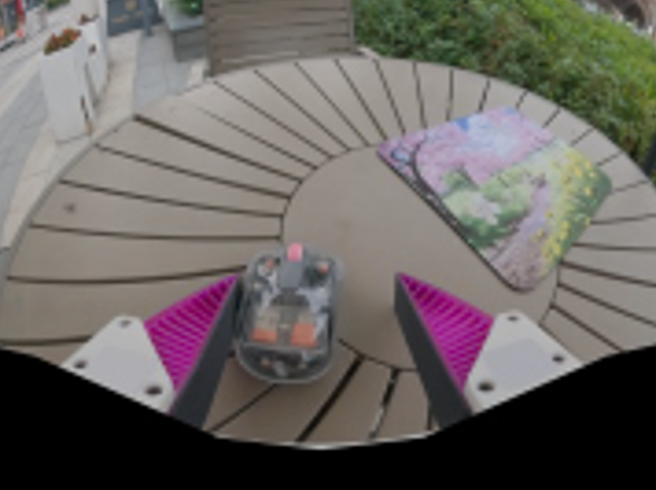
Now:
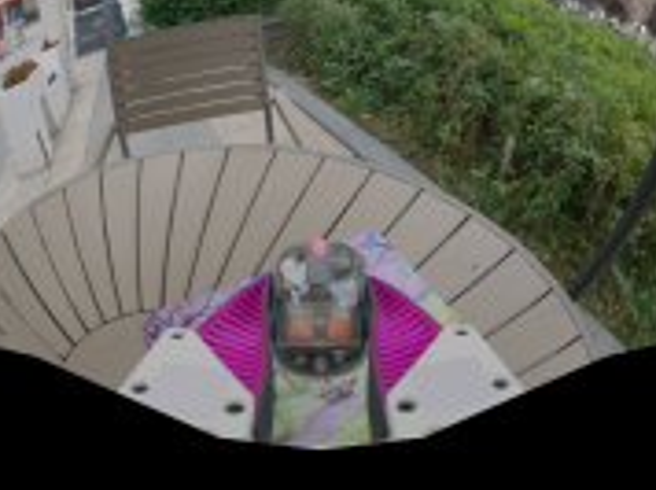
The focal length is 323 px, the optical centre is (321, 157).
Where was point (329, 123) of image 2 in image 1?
hidden
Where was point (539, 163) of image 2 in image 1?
hidden
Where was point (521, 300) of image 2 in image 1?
[604, 153]
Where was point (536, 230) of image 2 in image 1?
hidden
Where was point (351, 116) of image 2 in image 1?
hidden
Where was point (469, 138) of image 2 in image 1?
hidden
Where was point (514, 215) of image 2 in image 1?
hidden
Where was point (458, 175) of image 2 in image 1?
hidden
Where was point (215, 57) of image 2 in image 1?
[308, 11]
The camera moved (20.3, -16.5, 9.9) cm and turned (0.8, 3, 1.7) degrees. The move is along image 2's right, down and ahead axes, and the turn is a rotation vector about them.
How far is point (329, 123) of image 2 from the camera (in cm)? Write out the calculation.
Same point in image 1: hidden, so can't triangulate
Depth by eye ≈ 208.6 cm
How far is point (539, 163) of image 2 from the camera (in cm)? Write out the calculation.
Same point in image 1: hidden, so can't triangulate
Depth by eye ≈ 121.5 cm
